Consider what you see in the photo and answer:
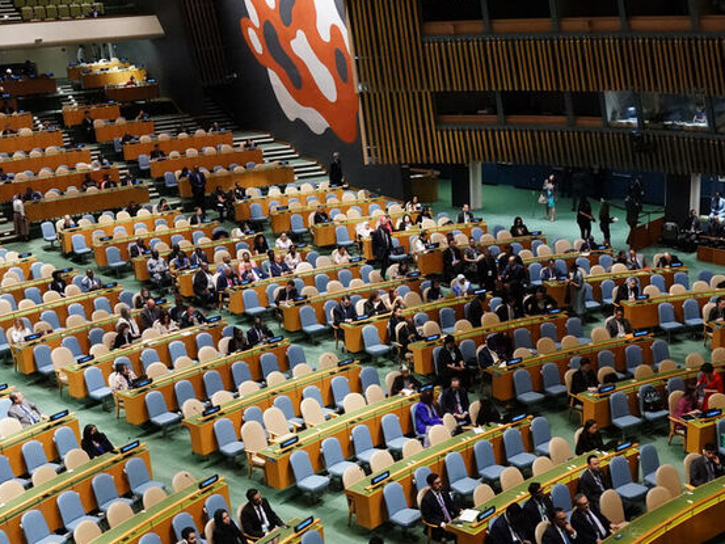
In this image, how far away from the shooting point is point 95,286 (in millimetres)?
18281

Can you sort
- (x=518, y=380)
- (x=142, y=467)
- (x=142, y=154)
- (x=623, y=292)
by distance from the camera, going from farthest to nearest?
(x=142, y=154) > (x=623, y=292) > (x=518, y=380) > (x=142, y=467)

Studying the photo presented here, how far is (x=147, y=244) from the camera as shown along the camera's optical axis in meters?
20.3

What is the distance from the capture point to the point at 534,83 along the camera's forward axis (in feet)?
67.6

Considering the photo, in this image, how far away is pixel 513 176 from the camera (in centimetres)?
2999

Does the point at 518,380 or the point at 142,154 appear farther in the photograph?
the point at 142,154

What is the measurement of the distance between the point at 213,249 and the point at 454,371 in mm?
7296

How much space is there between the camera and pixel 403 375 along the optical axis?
13510 millimetres

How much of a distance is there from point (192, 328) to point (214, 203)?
29.7ft

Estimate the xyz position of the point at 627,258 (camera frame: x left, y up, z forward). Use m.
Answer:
(-4.98, 0.24, 18.88)

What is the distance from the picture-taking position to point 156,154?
2594 cm

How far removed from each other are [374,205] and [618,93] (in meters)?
6.07

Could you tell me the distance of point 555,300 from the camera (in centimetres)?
1775

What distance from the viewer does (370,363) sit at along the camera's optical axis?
625 inches

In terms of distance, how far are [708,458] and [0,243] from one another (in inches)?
630

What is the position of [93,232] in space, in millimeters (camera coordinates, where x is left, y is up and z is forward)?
(5414, 768, 20975)

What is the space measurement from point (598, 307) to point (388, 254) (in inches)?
182

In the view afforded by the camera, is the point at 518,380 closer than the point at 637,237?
Yes

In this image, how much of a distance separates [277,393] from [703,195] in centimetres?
1639

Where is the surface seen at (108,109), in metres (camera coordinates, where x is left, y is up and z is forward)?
(6.84, 4.35, 28.27)

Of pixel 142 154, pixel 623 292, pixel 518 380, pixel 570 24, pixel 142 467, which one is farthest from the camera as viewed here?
pixel 142 154

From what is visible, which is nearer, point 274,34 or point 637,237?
point 637,237

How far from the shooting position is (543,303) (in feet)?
54.7
